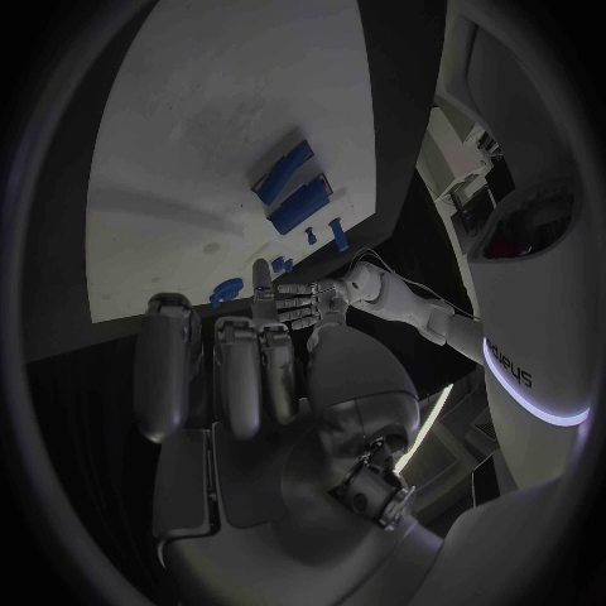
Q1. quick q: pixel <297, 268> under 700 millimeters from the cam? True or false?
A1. true

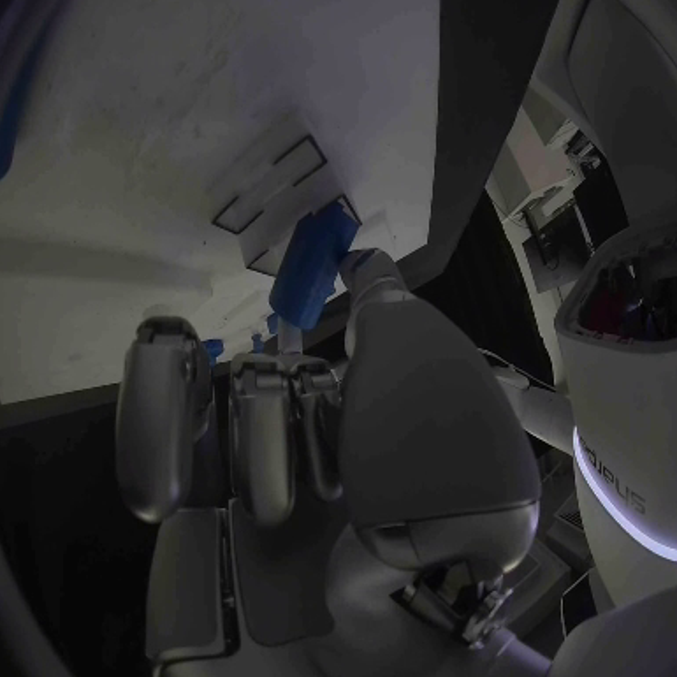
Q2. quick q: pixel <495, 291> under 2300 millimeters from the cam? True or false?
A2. true

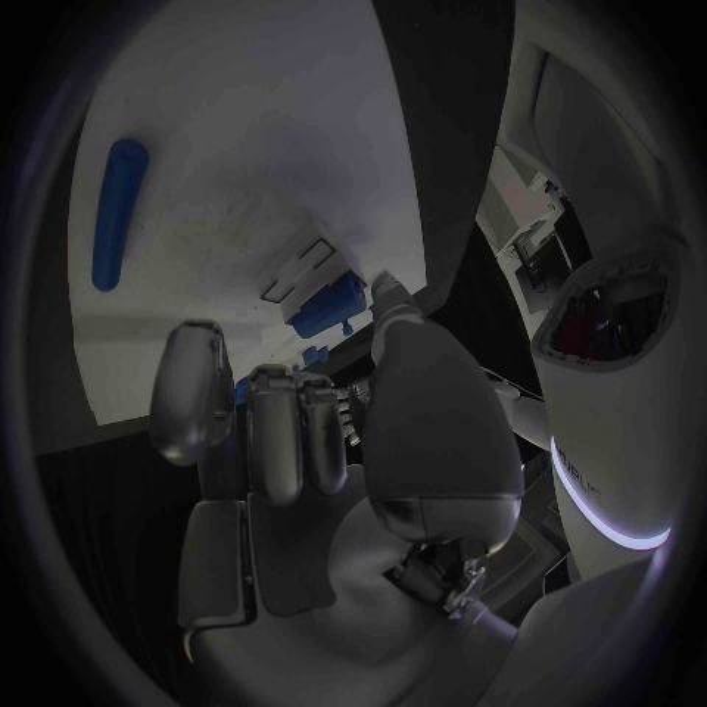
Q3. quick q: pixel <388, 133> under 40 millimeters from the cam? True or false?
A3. false

